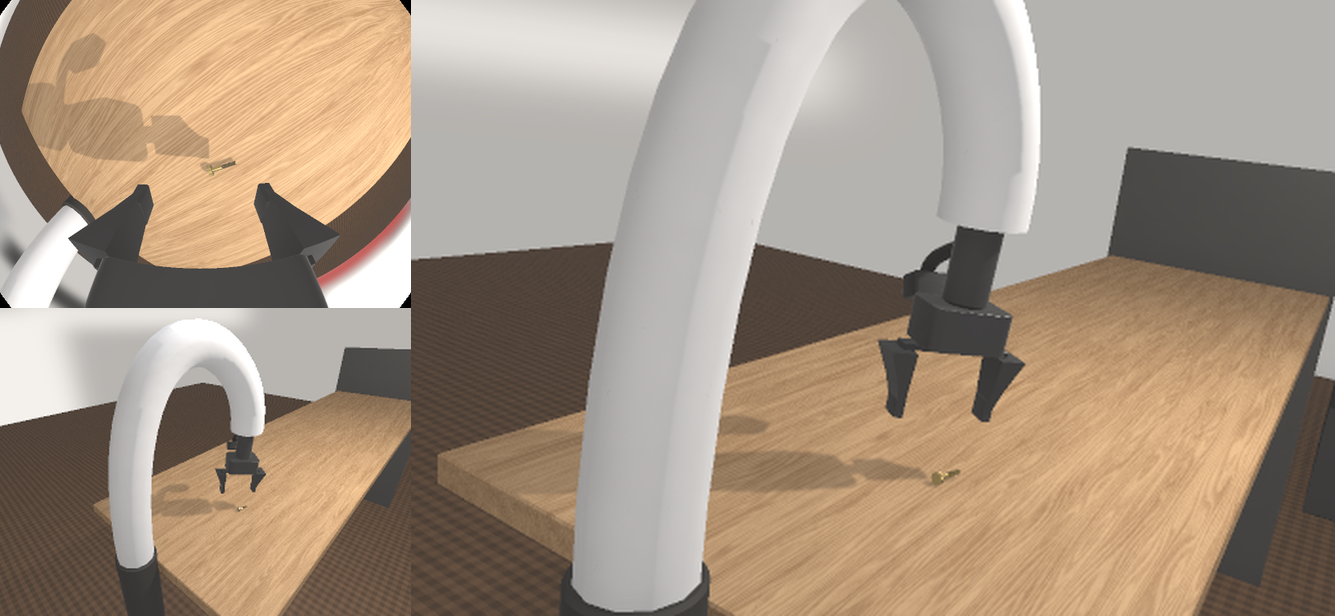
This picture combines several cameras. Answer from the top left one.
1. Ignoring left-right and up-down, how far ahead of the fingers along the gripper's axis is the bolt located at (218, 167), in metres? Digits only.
0.053
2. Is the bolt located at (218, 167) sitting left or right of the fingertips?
right
